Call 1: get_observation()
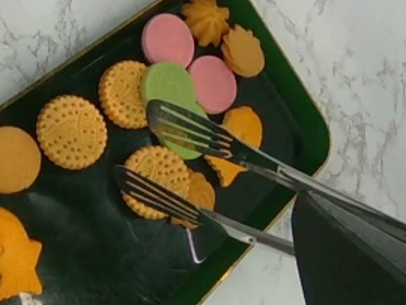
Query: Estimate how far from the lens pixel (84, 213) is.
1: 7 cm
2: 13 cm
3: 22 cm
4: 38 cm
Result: 4
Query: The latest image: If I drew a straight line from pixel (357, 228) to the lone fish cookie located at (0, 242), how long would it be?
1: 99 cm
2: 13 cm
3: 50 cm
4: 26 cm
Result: 4
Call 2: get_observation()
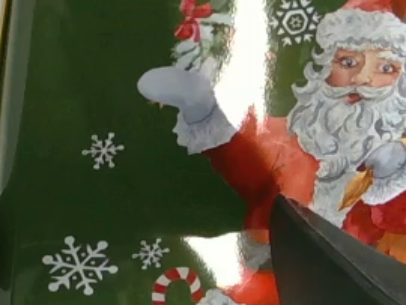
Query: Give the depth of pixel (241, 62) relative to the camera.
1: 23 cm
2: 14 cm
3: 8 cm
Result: 2
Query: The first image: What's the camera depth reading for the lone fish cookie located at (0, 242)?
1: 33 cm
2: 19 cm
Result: 1
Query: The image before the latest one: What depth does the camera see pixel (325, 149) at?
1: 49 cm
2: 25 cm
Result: 1
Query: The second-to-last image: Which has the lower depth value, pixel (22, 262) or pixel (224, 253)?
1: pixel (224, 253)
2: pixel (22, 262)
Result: 2
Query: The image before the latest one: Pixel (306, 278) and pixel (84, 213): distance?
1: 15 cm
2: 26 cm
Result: 2
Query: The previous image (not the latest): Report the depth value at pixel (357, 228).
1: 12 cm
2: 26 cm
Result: 1
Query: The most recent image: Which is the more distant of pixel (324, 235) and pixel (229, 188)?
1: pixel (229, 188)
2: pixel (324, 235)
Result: 1
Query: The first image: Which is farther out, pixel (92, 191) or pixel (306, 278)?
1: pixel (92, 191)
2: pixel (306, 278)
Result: 1
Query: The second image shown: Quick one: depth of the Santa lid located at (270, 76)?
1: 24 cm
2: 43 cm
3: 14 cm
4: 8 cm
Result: 3
